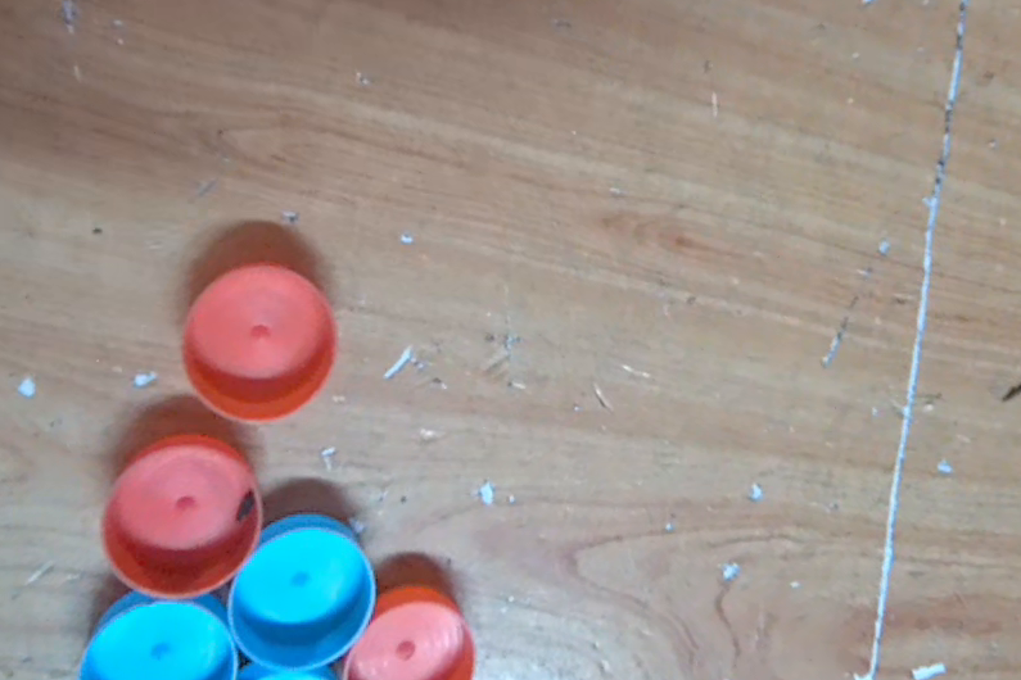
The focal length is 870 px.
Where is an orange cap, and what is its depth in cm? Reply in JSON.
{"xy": [262, 321], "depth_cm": 15.9}
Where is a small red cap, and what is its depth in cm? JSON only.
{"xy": [407, 674], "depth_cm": 17.7}
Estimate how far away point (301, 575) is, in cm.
16.5
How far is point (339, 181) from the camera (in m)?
0.161
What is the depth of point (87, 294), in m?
0.150
